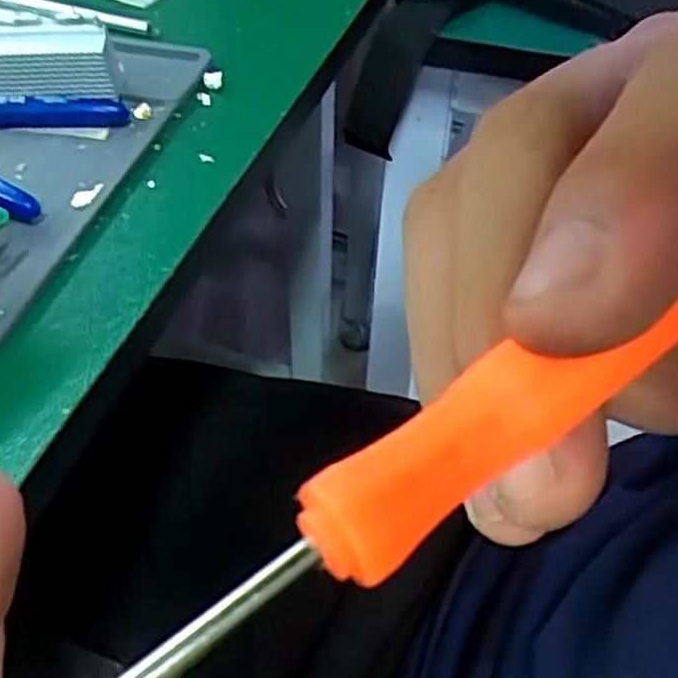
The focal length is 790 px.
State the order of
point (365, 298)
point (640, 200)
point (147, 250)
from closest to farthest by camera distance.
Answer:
point (640, 200)
point (147, 250)
point (365, 298)

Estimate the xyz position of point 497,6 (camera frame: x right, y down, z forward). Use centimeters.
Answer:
(9.4, -19.7, 45.5)

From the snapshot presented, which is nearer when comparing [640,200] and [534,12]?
[640,200]

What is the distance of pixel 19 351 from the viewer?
25.9 cm

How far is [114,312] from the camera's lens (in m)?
0.271

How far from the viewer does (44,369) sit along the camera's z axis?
0.834 feet

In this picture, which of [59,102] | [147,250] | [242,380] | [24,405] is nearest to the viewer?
[24,405]

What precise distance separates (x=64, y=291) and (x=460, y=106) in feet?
1.020

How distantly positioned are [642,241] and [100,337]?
220mm

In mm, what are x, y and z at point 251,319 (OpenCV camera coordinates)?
(-111, -26, 1007)

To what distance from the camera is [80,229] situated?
295mm

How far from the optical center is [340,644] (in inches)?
16.14

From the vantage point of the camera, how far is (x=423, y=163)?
1.789 feet

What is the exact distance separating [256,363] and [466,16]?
0.678 metres

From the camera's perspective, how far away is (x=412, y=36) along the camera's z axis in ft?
1.466

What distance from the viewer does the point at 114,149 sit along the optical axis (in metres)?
0.337

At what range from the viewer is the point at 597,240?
0.073 meters

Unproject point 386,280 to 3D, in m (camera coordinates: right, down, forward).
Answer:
(0.037, -0.046, 0.615)

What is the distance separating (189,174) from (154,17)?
0.564 feet

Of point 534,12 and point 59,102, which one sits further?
point 534,12

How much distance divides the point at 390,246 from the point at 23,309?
363mm

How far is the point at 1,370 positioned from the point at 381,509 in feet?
0.691

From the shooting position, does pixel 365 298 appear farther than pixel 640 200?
Yes
